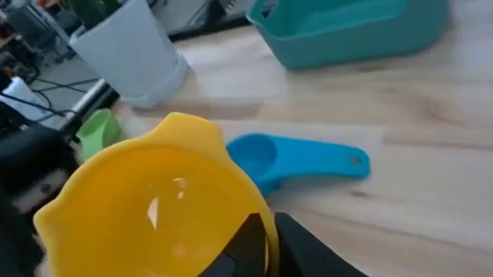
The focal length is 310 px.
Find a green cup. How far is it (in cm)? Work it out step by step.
Pixel: (100, 130)
Opposite edges: (80, 141), (116, 120)
Size in the image = sqrt((116 - 80)**2 + (141 - 120)**2) = 42 px
Physical size ~ 6.7 cm
Depth = focal length * physical size / size in the image = 310 * 6.7 / 42 = 49.5 cm
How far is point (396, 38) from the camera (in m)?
0.295
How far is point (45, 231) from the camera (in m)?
0.108
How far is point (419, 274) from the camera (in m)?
0.188
